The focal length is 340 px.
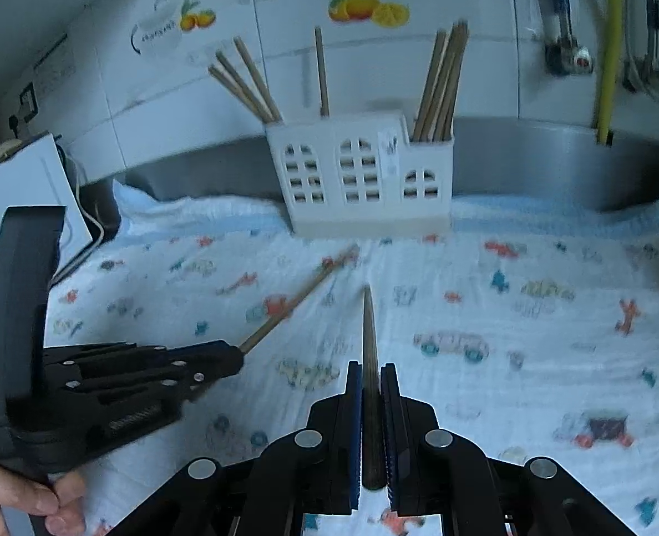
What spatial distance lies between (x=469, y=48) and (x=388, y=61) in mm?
103

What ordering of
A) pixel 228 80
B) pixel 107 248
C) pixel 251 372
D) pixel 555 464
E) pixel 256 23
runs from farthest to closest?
1. pixel 107 248
2. pixel 256 23
3. pixel 228 80
4. pixel 251 372
5. pixel 555 464

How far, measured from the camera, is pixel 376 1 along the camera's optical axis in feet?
1.066

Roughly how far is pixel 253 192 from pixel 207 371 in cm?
36.6

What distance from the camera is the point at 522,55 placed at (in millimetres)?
313

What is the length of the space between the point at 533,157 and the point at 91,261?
0.700 m

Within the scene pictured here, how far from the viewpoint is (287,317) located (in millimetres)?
295

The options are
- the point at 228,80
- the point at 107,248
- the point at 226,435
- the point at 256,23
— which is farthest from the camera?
the point at 107,248

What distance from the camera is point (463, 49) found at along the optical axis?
20.2 centimetres

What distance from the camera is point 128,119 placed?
0.492m

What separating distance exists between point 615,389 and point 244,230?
1.473 feet

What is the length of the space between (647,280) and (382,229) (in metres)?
0.300

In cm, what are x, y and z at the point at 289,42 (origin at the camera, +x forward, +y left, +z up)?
(37.9, 6.0, 29.7)

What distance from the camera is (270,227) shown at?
44.9 centimetres

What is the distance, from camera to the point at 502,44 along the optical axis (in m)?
0.314

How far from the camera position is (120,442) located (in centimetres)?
10.5

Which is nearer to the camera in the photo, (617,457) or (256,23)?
(617,457)

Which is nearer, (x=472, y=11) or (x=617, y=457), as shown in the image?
(x=617, y=457)

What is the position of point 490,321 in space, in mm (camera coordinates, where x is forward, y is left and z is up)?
(247, -127, -41)

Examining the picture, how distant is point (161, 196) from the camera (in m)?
0.546

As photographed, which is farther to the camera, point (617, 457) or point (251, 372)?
point (251, 372)

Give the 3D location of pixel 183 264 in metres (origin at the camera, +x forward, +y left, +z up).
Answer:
(0.416, 0.190, 0.006)

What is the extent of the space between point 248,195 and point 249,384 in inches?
13.14
